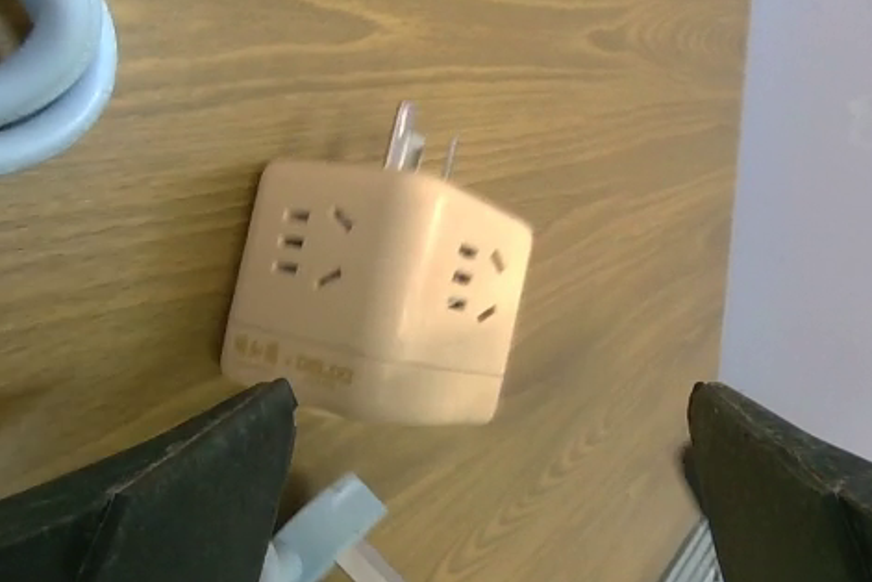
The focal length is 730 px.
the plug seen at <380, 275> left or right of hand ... left
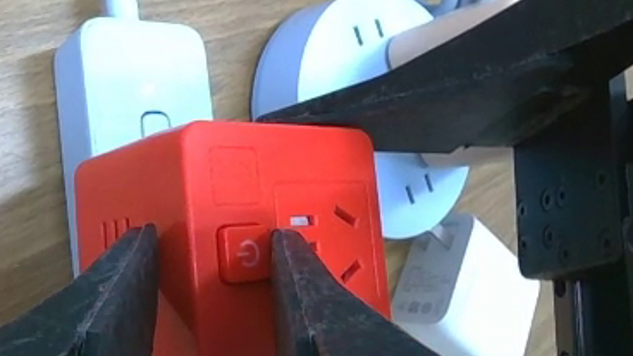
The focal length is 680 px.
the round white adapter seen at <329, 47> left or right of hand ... right
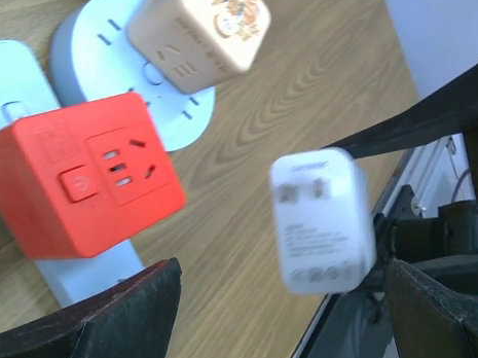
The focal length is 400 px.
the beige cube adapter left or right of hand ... left
